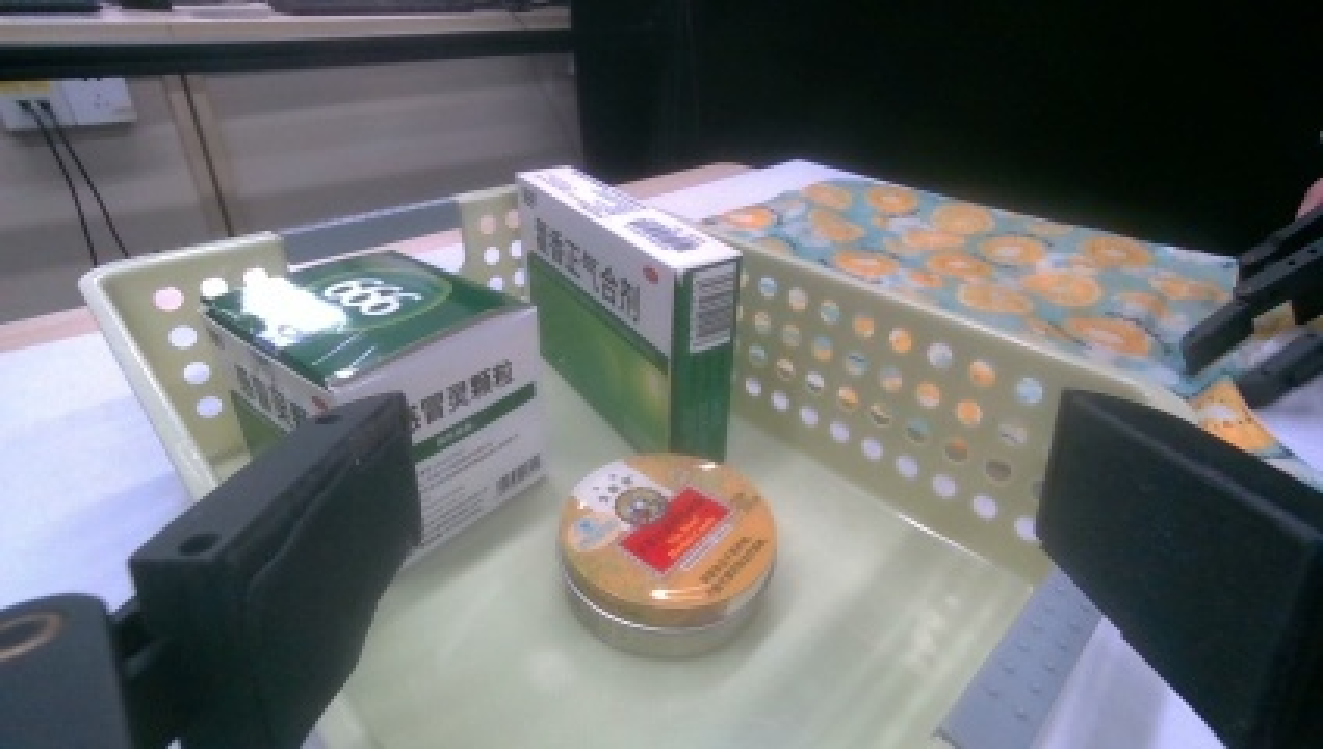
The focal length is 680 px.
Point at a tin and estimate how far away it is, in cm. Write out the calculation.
Pixel: (669, 550)
Opposite edges: (560, 555), (775, 555)
Apparent span = 775 - 560 = 215 px
Physical span: about 6.7 cm
Depth = focal length * physical span / apparent span = 680 * 6.7 / 215 = 21.2 cm
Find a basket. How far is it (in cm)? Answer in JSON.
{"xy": [872, 422], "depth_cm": 26.0}
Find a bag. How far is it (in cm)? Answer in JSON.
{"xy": [1000, 266], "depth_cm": 47.6}
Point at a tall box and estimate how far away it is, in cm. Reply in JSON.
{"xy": [631, 307], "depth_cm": 25.7}
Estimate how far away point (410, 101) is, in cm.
156.3
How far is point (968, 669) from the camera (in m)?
0.207
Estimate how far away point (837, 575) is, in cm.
23.7
